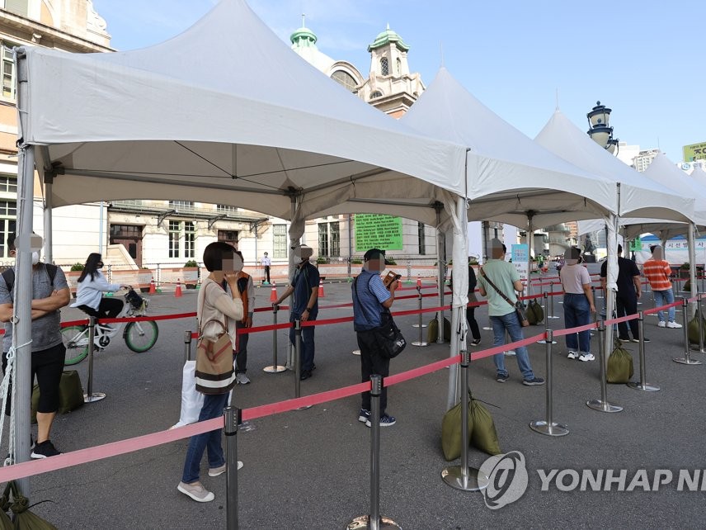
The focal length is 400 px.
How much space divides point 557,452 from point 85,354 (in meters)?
6.99

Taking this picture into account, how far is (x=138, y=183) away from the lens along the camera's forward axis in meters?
6.21

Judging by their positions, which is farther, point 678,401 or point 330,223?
point 330,223

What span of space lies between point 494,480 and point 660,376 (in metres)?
4.34

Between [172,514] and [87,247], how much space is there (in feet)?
70.9

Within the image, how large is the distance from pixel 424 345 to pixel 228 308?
583 cm

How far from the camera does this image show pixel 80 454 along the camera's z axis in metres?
1.98

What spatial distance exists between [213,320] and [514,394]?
4053 millimetres

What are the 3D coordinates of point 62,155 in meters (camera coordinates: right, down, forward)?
(-3.48, -1.31, 4.92)

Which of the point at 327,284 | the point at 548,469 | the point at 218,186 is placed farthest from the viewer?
the point at 327,284

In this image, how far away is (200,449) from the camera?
3.07 metres

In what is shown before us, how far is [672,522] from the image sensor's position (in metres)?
2.71

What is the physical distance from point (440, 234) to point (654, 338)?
5.04 meters

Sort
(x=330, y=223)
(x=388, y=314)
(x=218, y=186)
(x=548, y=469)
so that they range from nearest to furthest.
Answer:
(x=548, y=469) → (x=388, y=314) → (x=218, y=186) → (x=330, y=223)

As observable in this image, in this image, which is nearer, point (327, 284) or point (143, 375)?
point (143, 375)

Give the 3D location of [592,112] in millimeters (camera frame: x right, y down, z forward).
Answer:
(7361, -4679, 12209)

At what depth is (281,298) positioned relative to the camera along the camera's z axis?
6264mm

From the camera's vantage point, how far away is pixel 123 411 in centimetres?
483

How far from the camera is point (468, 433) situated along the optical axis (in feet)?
10.9

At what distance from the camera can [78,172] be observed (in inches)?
213

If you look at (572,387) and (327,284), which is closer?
(572,387)

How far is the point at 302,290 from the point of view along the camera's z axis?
607cm

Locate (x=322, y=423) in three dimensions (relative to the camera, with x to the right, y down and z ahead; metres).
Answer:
(-0.32, 1.72, 4.39)
